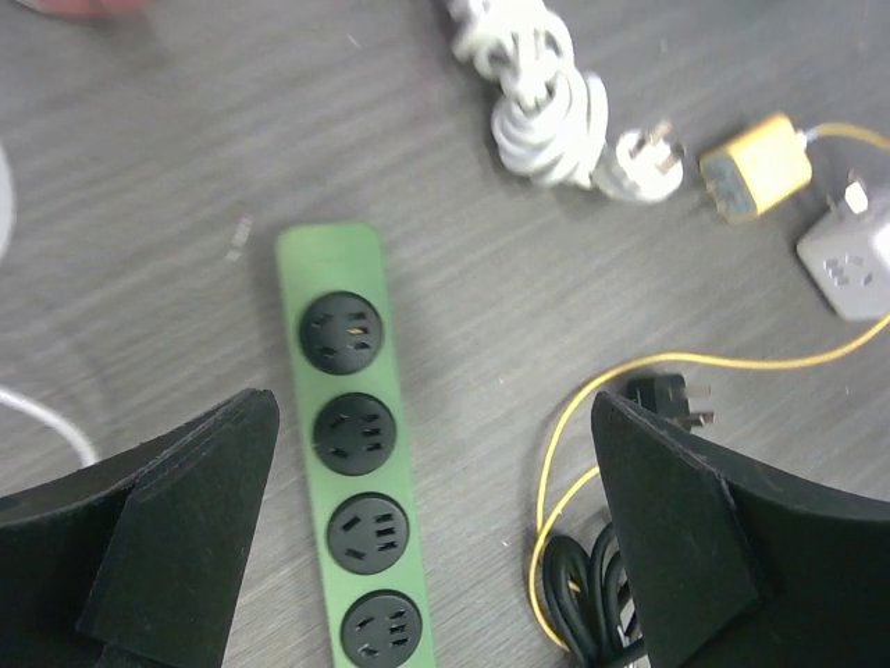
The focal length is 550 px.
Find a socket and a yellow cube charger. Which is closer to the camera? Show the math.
Socket: pixel (369, 525), depth ≈ 23.8 cm
Yellow cube charger: pixel (761, 166), depth ≈ 28.9 cm
Comparison: 23.8 < 28.9
Closer: socket
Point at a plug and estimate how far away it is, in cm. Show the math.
Position in the image: (641, 173)
Edges: (593, 179), (682, 156)
Size in pixels = √((682 − 593)² + (179 − 156)²) = 92 px
Real size ≈ 4.2 cm
Depth = focal length × real size ÷ size in pixels = 550 × 4.2 ÷ 92 = 25.1 cm
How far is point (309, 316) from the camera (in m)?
0.23
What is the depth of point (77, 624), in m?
0.07
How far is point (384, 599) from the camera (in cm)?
24.0
